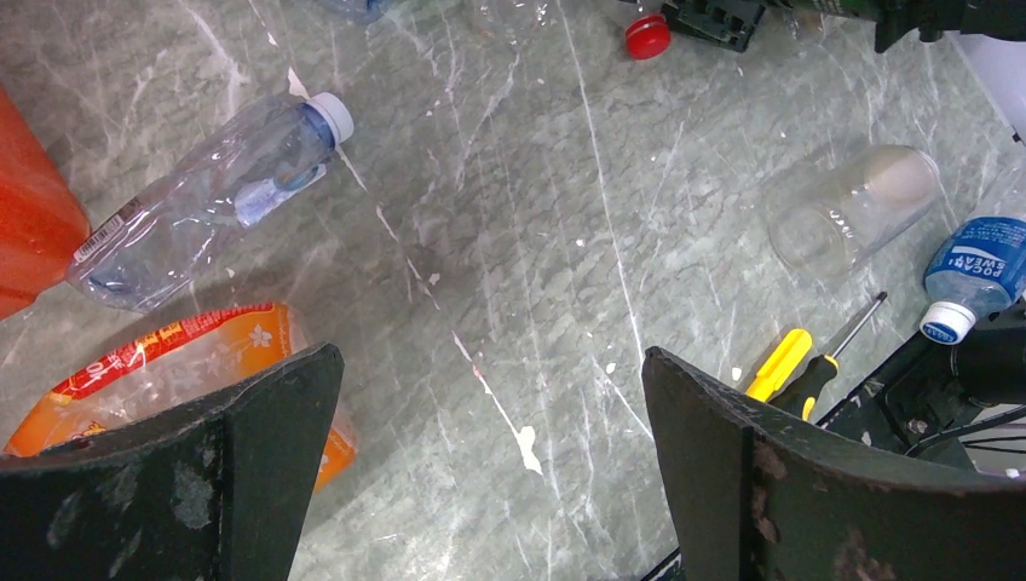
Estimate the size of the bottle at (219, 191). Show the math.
Physical size ≈ 17.7 cm
Edges: (89, 295), (337, 99)
Apparent size = √((337 - 89)² + (295 - 99)²) = 316 px
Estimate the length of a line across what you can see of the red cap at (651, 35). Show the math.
Physical size ≈ 3.2 cm
Edges: (627, 46), (668, 28)
Apparent size = √((668 - 627)² + (46 - 28)²) = 45 px
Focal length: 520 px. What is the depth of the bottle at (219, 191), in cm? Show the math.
Depth = focal length × physical size / apparent size = 520 × 17.7 / 316 = 29.1 cm
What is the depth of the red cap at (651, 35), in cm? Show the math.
Depth = focal length × physical size / apparent size = 520 × 3.2 / 45 = 37.0 cm
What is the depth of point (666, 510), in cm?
37.4
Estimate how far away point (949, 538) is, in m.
0.049
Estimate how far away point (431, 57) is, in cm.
38.5
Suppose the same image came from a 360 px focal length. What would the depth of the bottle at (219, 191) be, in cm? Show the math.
Depth = focal length × physical size / apparent size = 360 × 17.7 / 316 = 20.2 cm
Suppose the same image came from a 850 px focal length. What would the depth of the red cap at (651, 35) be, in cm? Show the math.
Depth = focal length × physical size / apparent size = 850 × 3.2 / 45 = 60.4 cm
